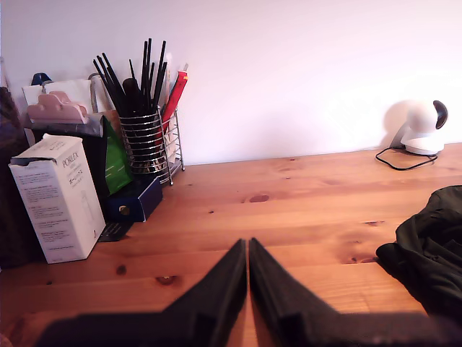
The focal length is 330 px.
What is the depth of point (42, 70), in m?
0.702
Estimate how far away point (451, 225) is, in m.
0.394
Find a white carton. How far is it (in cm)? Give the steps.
Position in the image: (60, 196)
Opposite edges: (40, 141), (87, 258)
Apparent size = sqrt((87 - 40)^2 + (258 - 141)^2) = 126 px
Real size ≈ 16.9 cm
Distance from the camera = focal length * real size / apparent size = 330 * 16.9 / 126 = 44.3 cm
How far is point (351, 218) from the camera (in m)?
0.523
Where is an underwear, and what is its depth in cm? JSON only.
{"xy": [426, 246], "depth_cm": 39.5}
